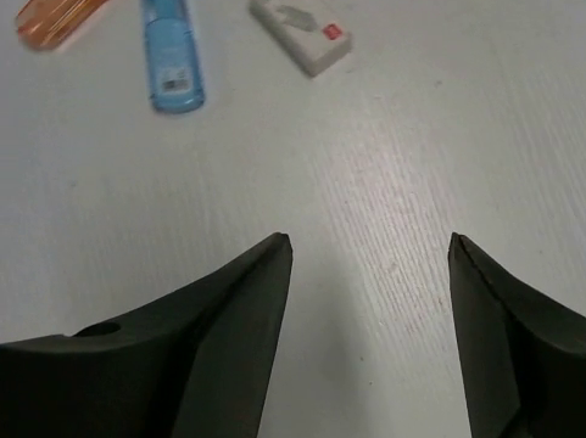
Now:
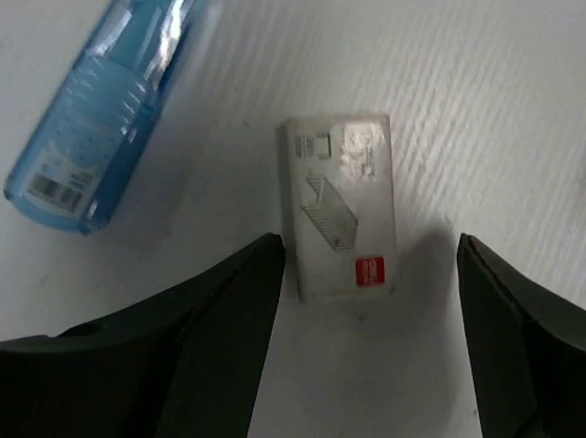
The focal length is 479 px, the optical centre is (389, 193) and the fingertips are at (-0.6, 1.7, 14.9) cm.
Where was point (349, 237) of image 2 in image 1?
[312, 23]
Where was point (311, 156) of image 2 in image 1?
[270, 0]
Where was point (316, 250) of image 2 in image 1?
[300, 35]
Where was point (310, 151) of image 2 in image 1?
out of view
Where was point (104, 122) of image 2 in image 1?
[174, 45]
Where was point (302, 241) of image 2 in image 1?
[291, 35]
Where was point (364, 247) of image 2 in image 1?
[322, 22]
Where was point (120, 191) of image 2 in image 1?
[198, 73]
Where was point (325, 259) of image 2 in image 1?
[308, 37]
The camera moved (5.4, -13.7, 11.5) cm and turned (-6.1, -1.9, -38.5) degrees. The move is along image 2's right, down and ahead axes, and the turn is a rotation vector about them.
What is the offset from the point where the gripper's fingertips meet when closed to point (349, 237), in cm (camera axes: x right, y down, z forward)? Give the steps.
Match in image 1: (312, 23)
Lens distortion: small
Without the rotation = (312, 23) rotated by (6.1, 1.9, 38.5) degrees = (469, -40)
Disparity in y = -40 - 237 = -277 px
Pixels from centre = -40 - 193 = -233 px
Depth = (focal length * move down - pixels from centre * move ahead) / disparity = (479 * (-13.7) - (-233) * 11.5) / (-277) = (-6562.3 - (-2679.5)) / (-277) = -3882.8 / (-277) = 14.0 cm
Right of the camera = (x - centre x) * depth / focal length = (349 - 389) * 14.0 / 479 = -1.2 cm
Down from the camera = (y - centre y) * depth / focal length = (237 - 193) * 14.0 / 479 = 1.3 cm
Offset = (right, down, depth) - fingertips = (-1.2, 1.3, 14.0) - (-0.6, 1.7, 14.9) = (-0.6, -0.4, -0.9) cm
Is that point where the fingertips would close? yes
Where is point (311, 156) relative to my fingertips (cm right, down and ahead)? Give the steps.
Match in image 1: (270, 0)
Lens distortion: small
Without the rotation = (270, 0) rotated by (6.1, 1.9, 38.5) degrees = (450, -87)
Disparity in y = -87 - 156 = -243 px
Pixels from centre = -87 - 193 = -280 px
Depth = (focal length * move down - pixels from centre * move ahead) / disparity = (479 * (-13.7) - (-280) * 11.5) / (-243) = (-6562.3 - (-3220)) / (-243) = -3342.3 / (-243) = 13.8 cm
Right of the camera = (x - centre x) * depth / focal length = (311 - 389) * 13.8 / 479 = -2.2 cm
Down from the camera = (y - centre y) * depth / focal length = (156 - 193) * 13.8 / 479 = -1.1 cm
Offset = (right, down, depth) - fingertips = (-2.2, -1.1, 13.8) - (-0.6, 1.7, 14.9) = (-1.6, -2.8, -1.1) cm
Is that point where the fingertips would close? no
